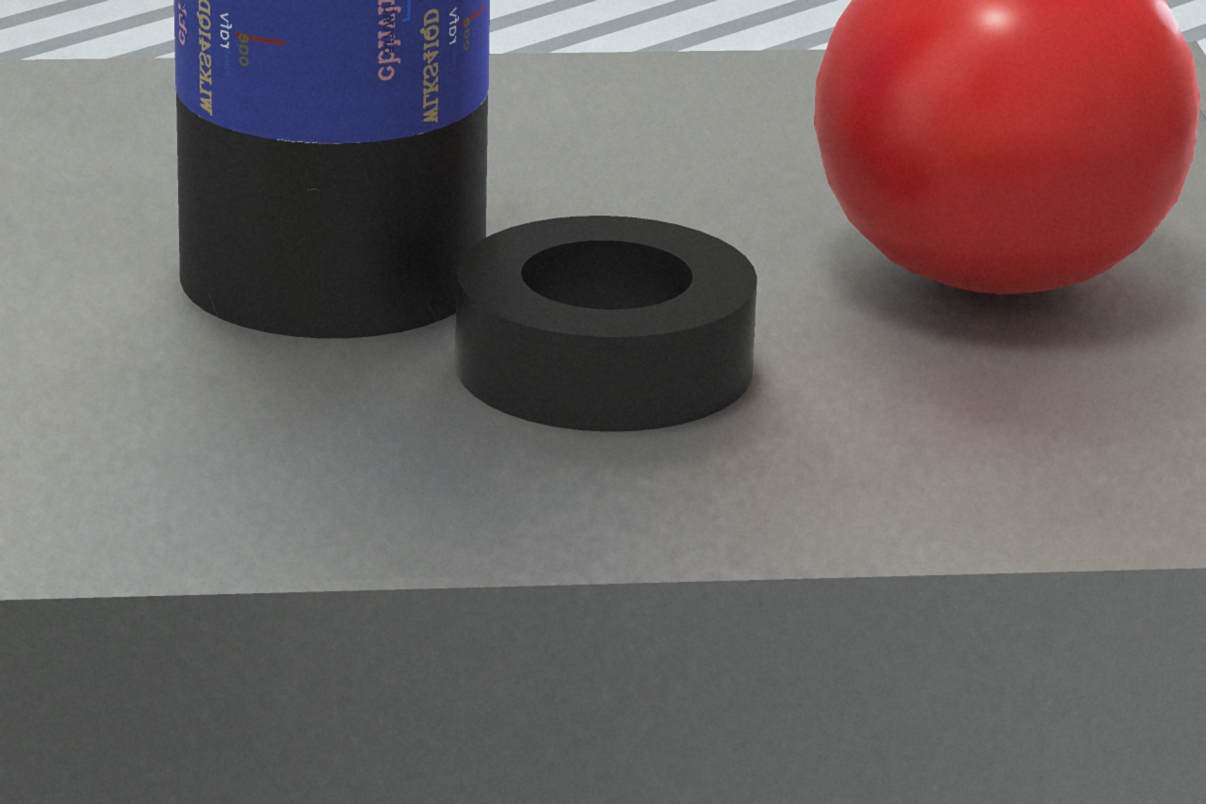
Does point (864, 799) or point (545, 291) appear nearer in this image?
point (864, 799)

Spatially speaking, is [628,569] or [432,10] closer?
[628,569]

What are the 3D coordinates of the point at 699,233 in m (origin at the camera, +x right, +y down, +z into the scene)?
(0.018, -0.032, 0.794)

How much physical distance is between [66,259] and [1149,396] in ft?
0.704

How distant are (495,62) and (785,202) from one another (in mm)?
98

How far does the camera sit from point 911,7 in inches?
31.07

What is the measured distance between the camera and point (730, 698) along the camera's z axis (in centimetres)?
71.8

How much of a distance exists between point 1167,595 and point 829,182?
132 millimetres

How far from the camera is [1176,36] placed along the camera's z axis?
799 millimetres

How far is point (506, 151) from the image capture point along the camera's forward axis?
880mm

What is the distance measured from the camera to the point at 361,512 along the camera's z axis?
727mm

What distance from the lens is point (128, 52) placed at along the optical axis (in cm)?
241.8

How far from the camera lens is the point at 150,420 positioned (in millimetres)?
758

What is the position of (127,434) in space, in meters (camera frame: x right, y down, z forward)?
(-0.086, 0.006, 0.753)

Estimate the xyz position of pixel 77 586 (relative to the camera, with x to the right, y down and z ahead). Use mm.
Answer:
(-88, 31, 700)

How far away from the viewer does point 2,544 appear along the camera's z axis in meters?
0.713

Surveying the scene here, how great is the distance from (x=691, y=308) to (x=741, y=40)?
171.1 cm

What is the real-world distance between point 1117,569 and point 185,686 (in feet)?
0.527

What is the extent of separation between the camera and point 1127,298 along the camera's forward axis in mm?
819

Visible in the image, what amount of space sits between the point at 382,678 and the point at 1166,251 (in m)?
0.215

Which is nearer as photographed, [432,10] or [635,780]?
[635,780]
